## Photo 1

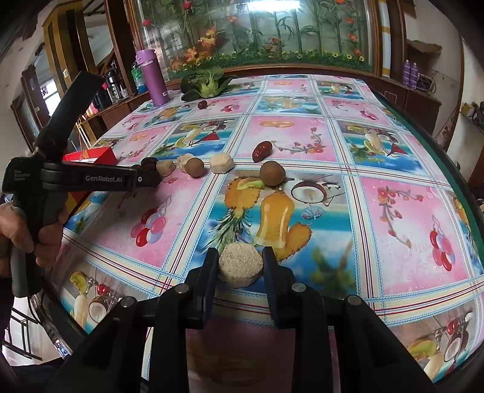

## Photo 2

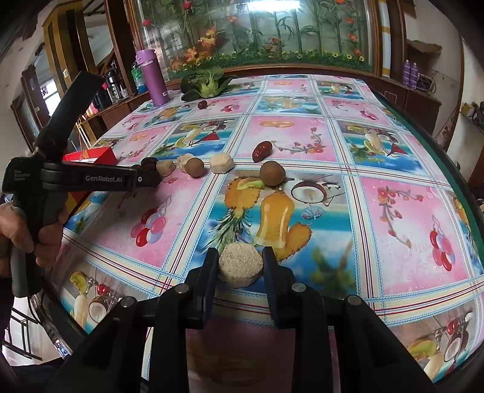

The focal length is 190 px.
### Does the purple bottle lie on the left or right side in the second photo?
left

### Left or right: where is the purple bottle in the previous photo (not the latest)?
left

